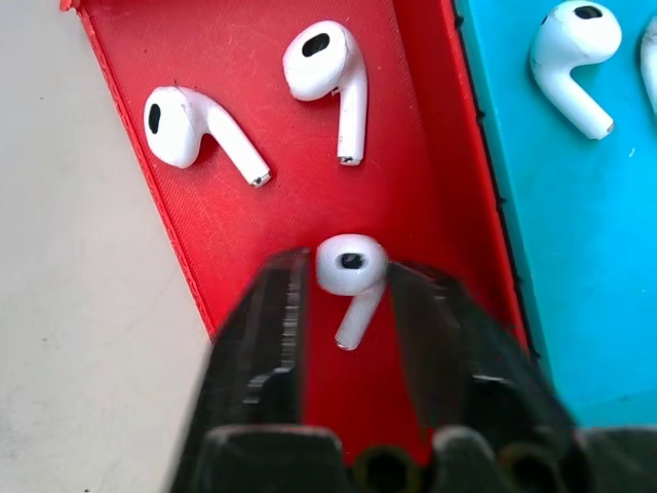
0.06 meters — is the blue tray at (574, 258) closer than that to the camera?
No.

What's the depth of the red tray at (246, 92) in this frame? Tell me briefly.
Close to 0.106 meters.

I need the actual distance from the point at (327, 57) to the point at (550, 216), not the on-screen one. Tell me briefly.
Best guess: 0.068 meters.

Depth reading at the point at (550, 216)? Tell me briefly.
Depth: 0.103 meters.

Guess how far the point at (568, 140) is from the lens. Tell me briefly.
Depth: 0.101 meters.

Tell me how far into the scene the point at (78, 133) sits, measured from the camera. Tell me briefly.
0.112 meters from the camera.

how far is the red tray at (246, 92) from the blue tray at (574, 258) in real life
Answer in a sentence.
That's roughly 0.097 meters.

